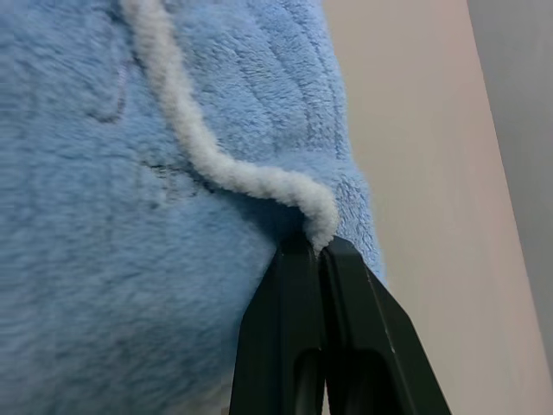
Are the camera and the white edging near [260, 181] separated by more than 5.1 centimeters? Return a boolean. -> True
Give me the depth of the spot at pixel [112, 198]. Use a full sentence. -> The depth at the spot at pixel [112, 198] is 6.8 centimeters.
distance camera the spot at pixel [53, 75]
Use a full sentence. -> From where the picture was taken, the spot at pixel [53, 75] is about 6.4 centimeters away.
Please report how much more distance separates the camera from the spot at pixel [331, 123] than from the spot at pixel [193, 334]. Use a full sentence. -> The front-to-back separation from the spot at pixel [193, 334] back to the spot at pixel [331, 123] is 3.9 centimeters.
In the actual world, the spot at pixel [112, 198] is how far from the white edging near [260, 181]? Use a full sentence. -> The distance of the spot at pixel [112, 198] from the white edging near [260, 181] is about 3.2 centimeters.
